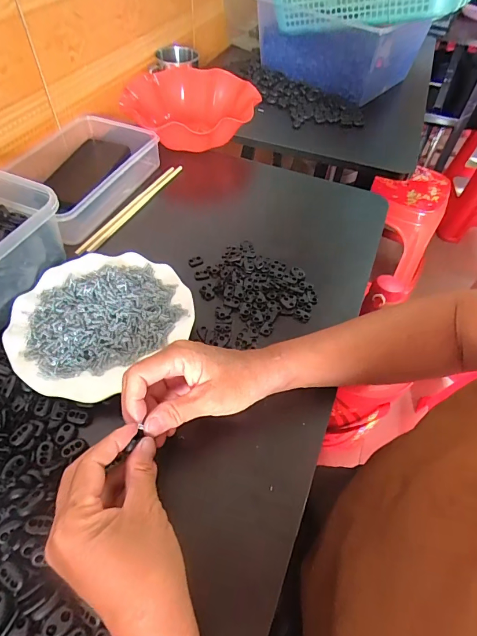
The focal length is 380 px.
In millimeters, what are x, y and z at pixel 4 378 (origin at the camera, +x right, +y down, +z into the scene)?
(-217, 56, 351)

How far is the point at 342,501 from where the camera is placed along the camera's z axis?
1.232 feet

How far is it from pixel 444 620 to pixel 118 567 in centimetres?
18.2

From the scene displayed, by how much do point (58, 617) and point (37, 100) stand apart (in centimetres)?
60.5

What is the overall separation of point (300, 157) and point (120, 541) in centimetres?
65.1

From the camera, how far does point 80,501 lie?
0.231 meters

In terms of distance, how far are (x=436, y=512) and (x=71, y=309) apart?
371mm

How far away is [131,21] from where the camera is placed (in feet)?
2.264

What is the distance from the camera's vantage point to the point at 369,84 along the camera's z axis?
0.753 metres

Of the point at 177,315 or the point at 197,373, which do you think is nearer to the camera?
the point at 197,373

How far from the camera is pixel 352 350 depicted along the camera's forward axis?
1.120ft

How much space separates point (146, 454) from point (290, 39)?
0.881m

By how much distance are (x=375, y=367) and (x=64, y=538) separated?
0.277 meters

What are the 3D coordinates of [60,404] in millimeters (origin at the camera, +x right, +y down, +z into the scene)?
(-164, 80, 348)

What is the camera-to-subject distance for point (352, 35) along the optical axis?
27.32 inches

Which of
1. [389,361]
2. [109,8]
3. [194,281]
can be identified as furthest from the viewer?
[109,8]

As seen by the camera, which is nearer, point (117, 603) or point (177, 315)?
point (117, 603)

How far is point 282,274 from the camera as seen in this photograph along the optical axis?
1.541 feet

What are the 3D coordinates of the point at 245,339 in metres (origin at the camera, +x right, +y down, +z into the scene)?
(0.007, 0.023, 0.409)

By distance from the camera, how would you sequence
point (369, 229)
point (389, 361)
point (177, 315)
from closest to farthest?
point (389, 361) → point (177, 315) → point (369, 229)

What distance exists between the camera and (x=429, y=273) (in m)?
1.708

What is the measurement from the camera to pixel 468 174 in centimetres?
181.6

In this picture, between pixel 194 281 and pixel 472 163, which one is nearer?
pixel 194 281
